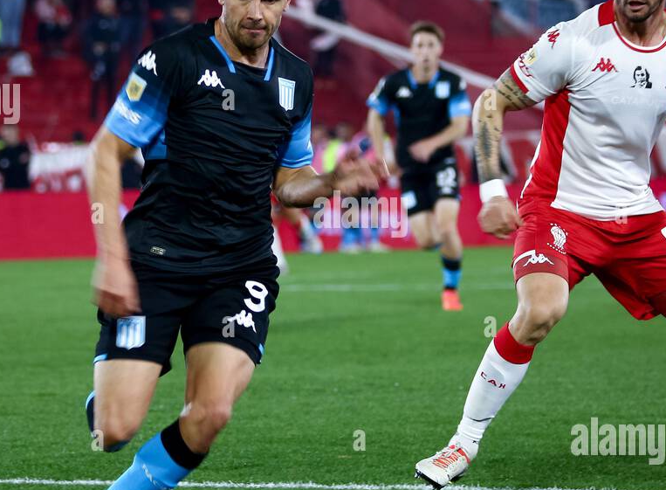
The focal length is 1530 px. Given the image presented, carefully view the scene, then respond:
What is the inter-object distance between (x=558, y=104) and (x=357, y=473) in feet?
6.14

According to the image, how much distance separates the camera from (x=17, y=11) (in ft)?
78.9

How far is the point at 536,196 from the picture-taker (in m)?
6.87

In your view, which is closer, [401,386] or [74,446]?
[74,446]

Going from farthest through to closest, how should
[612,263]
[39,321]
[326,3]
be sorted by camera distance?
[326,3] > [39,321] > [612,263]

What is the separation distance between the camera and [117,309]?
518 centimetres

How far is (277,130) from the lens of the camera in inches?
226

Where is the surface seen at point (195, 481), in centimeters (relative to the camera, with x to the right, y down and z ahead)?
(-61, 105, 679)

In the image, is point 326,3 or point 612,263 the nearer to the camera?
point 612,263

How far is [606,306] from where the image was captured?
14920mm

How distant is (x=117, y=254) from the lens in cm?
528

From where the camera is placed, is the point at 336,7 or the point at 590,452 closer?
the point at 590,452

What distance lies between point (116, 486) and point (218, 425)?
44cm

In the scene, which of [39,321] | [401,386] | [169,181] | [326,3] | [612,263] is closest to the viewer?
[169,181]

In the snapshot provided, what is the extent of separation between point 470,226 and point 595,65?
18039 millimetres

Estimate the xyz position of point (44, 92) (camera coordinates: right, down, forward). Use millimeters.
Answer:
(-4647, -2465, 24839)

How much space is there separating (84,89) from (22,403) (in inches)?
655

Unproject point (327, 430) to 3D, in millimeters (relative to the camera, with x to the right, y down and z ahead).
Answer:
(-27, 970, 8027)

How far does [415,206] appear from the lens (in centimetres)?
1451

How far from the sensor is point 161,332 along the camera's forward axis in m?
5.52

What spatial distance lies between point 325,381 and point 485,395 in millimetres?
3253

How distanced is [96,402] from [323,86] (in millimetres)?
21685

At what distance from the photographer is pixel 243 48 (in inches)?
221
